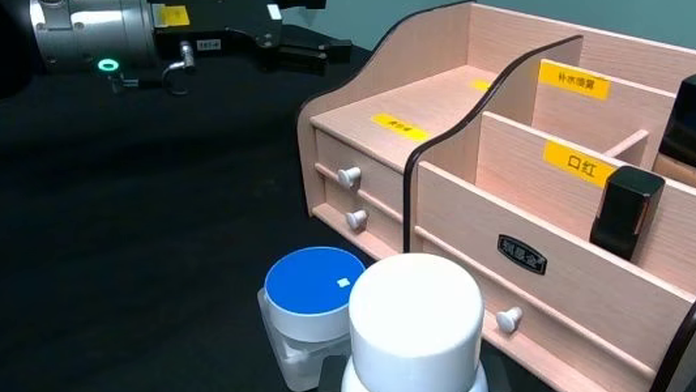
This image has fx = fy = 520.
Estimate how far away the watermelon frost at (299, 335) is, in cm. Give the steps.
Actual size ≈ 7.8 cm
Endpoints: (289, 388), (318, 247)
Size in the image = √((318 - 289)² + (388 - 247)²) = 144 px
Distance = focal length × actual size / size in the image = 520 × 7.8 / 144 = 28.2 cm
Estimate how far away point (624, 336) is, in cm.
23.6
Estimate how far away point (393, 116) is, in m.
0.372
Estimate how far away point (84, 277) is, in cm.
35.9
